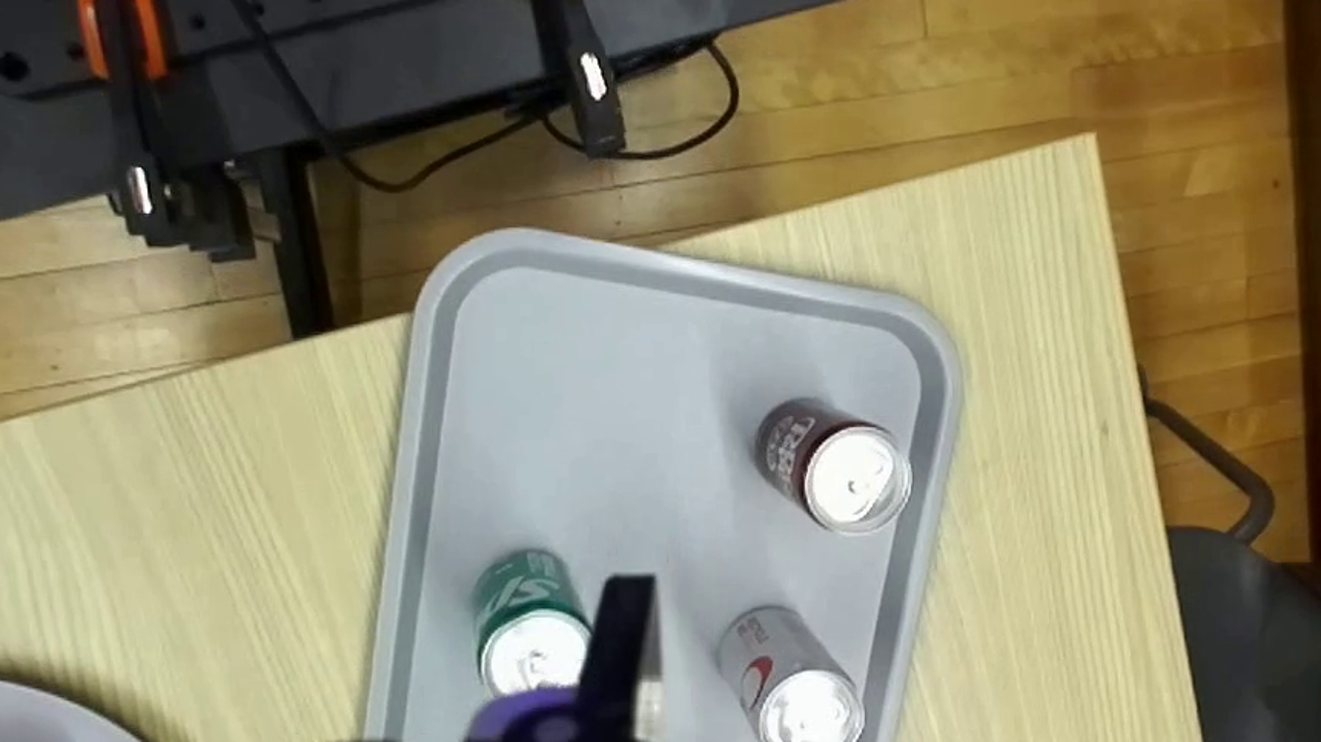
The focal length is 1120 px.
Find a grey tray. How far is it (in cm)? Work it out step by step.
Position in the image: (607, 357)
Opposite edges: (395, 480), (924, 580)
Apparent size = √((924 − 395)² + (580 − 480)²) = 538 px
True size ≈ 30.3 cm
Distance = focal length × true size ÷ apparent size = 1120 × 30.3 ÷ 538 = 63.1 cm
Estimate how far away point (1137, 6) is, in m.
1.38
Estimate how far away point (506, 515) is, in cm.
61.2
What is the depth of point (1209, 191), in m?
1.44
